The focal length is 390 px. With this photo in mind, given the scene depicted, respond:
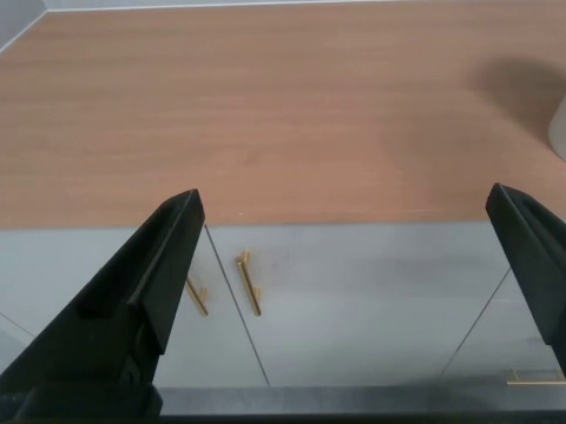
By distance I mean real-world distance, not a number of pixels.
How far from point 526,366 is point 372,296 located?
0.589 meters

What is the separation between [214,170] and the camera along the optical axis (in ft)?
1.582

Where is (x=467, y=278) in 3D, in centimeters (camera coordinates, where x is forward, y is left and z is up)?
(54.9, -27.9, -10.1)

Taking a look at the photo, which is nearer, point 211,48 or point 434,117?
point 434,117

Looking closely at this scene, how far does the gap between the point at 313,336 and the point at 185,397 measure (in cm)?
59.0

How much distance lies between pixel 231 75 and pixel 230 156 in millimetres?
209

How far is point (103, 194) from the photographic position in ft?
1.542

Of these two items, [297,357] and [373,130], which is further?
[297,357]

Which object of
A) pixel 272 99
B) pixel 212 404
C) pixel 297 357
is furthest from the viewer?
pixel 212 404

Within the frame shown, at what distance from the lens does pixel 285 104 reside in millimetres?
574

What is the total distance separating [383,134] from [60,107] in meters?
0.486

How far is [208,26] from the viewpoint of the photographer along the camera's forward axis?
792 millimetres

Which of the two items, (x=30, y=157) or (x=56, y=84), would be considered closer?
(x=30, y=157)

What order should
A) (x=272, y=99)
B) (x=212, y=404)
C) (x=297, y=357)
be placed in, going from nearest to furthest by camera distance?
(x=272, y=99), (x=297, y=357), (x=212, y=404)

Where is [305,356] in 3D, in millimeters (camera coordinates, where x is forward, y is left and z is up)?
(860, -55, -328)

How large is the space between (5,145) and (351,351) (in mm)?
715

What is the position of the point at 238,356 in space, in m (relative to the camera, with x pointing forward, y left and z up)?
(0.863, 0.096, -0.324)

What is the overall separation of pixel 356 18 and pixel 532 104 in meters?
0.414

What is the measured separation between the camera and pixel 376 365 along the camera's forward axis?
0.900m

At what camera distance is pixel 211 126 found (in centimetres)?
54.7

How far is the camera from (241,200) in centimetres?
44.2

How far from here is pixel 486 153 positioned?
472 mm

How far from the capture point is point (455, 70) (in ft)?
2.048
